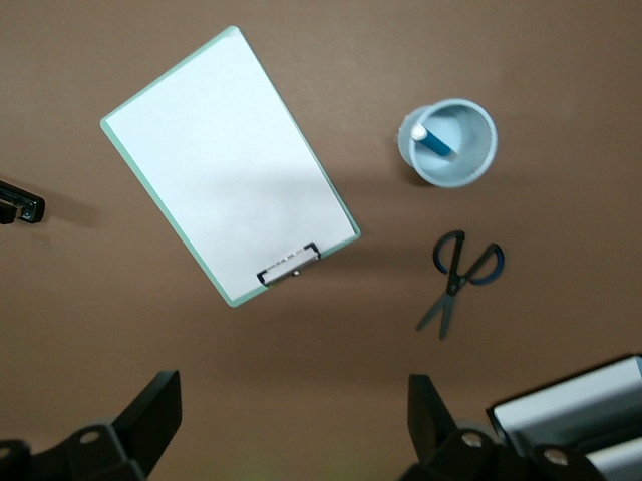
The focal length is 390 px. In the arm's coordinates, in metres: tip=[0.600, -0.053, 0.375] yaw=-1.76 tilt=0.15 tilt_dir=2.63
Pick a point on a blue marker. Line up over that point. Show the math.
Blue marker: pixel (433, 140)
Where the gripper would land: (325, 216)
Gap right in the image: about 0.120 m
Gap up in the image: about 0.098 m
Image right, in the arm's axes = (cos(yaw), sin(yaw)) = (cos(-1.76), sin(-1.76)) = (-0.188, -0.982)
Image up, in the arm's axes = (-sin(yaw), cos(yaw)) = (0.982, -0.188)
Move = gap right * image right + gap up * image up = 0.120 * (-0.188, -0.982) + 0.098 * (0.982, -0.188) = (0.074, -0.136) m
Target = tip + move = (0.600, -0.053) + (0.074, -0.136) = (0.674, -0.189) m
Length of the move = sqrt(0.074^2 + (-0.136)^2) = 0.155 m
Lined up to begin with (within 0.02 m)? 0.155 >= 0.02, so no
